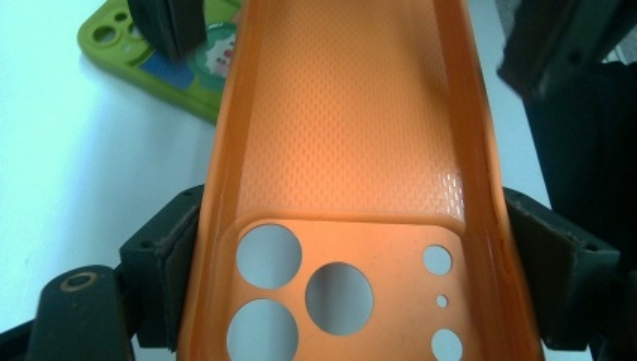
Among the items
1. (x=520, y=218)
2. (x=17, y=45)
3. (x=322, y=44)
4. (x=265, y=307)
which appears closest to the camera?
(x=520, y=218)

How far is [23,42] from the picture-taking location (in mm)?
187

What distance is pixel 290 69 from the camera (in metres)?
0.102

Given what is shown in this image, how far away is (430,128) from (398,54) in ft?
0.100

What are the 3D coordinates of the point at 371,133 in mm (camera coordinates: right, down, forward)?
(15, -14, 94)

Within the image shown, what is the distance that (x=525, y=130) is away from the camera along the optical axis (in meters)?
0.188

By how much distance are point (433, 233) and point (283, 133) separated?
0.159 feet

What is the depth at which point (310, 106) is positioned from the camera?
9.7 cm

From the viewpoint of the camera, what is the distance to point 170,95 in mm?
169

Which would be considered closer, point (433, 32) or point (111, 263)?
point (433, 32)

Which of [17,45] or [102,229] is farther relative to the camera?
[17,45]

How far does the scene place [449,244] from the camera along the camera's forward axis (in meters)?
0.081

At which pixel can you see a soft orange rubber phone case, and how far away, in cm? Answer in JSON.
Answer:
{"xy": [353, 151], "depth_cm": 9.1}

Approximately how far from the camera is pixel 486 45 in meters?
0.206

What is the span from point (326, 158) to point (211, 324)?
0.049 m

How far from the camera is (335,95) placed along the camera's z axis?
9.9 centimetres

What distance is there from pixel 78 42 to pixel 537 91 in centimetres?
21.1

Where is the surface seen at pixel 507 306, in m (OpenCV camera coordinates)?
(0.042, 0.028, 0.071)
